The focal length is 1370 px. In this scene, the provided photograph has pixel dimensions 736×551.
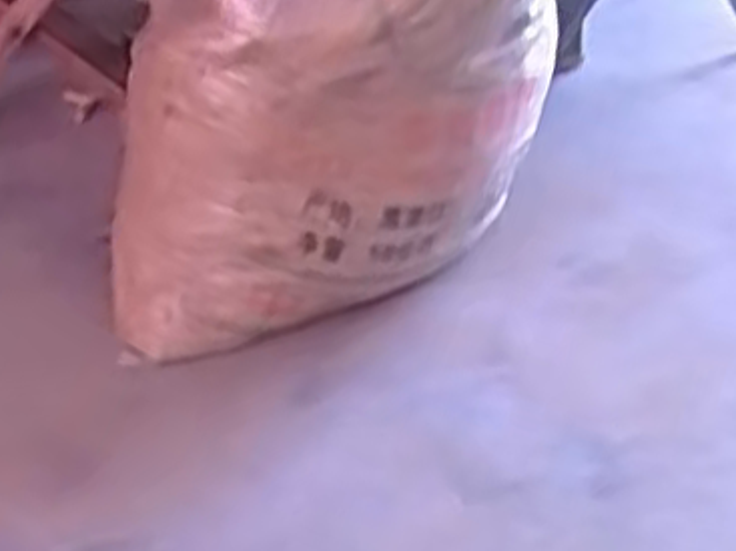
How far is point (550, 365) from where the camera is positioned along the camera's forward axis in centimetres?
119.1

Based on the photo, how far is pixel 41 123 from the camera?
5.142ft

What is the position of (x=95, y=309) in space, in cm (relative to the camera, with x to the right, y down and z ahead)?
(-28.6, 3.6, 142.5)

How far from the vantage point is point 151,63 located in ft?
3.805

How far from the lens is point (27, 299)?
148.6 centimetres

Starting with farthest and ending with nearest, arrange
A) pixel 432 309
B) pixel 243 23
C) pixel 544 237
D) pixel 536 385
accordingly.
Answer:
pixel 544 237
pixel 432 309
pixel 536 385
pixel 243 23

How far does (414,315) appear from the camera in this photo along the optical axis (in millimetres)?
1285

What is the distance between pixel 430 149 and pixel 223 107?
18.6cm

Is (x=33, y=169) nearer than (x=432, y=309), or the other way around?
(x=432, y=309)

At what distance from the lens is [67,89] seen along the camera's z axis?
1.558 metres

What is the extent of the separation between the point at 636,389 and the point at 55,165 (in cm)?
72.6

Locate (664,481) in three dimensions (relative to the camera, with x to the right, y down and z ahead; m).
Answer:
(0.232, 0.162, 1.098)

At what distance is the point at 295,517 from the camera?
113.3 cm

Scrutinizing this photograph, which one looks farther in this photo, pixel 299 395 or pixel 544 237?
pixel 544 237

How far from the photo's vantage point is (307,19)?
1105mm

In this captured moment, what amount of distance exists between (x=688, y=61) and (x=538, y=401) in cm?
75.6

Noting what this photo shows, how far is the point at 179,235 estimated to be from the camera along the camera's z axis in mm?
1184

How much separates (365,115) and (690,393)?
0.366 meters

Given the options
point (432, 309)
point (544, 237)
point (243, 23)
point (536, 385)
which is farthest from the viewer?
point (544, 237)

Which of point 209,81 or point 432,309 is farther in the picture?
point 432,309

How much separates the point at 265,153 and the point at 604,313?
13.72 inches

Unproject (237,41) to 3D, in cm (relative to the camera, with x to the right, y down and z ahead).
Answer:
(-10.3, -18.5, 107.0)

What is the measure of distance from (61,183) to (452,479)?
0.654 metres
